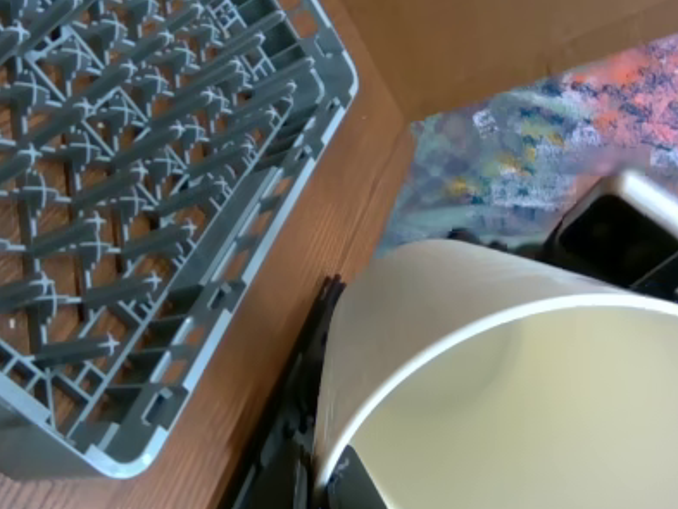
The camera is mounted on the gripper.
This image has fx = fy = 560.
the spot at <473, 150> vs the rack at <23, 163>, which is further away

spot at <473, 150>

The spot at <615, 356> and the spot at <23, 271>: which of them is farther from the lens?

spot at <23, 271>

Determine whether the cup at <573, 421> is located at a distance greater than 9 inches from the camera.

No

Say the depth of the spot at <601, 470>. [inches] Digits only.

4.5

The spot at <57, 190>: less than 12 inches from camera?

No

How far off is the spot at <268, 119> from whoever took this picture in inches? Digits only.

18.9

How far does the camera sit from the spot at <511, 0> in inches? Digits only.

30.1

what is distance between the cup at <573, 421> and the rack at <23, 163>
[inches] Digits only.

11.9

